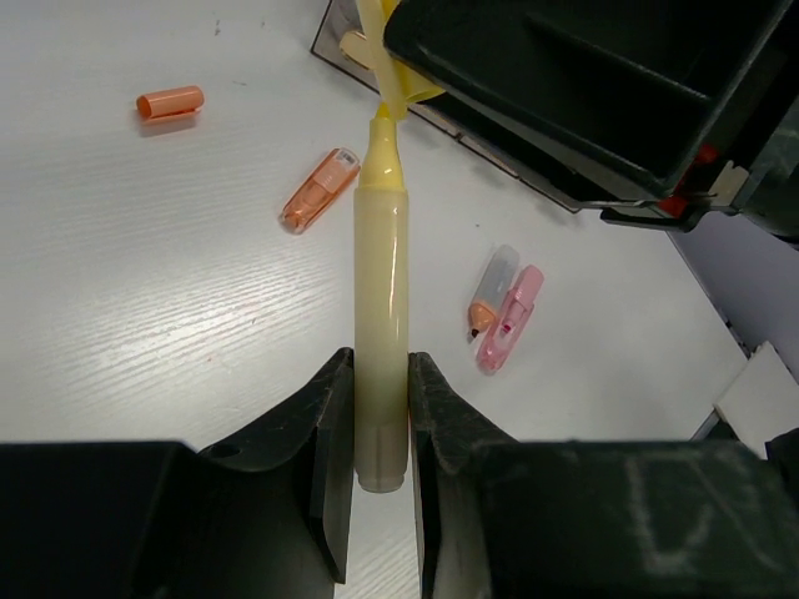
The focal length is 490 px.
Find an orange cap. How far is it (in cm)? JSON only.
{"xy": [170, 105], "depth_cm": 31.7}
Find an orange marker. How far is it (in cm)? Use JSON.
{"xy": [497, 277], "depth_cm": 41.6}
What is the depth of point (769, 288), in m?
0.603
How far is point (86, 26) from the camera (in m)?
0.327
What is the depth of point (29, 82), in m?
0.294
